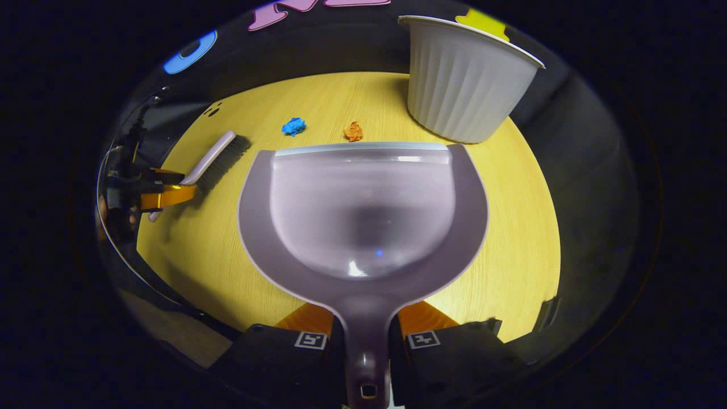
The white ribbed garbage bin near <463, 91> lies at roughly 15.4 cm from the camera.
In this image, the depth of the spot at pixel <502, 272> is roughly 17.6 cm.
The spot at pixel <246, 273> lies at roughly 20.0 cm from the camera.
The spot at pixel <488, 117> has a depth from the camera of 17.8 cm.
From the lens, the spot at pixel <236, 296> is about 18.5 cm away.
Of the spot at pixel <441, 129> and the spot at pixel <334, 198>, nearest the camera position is the spot at pixel <334, 198>.
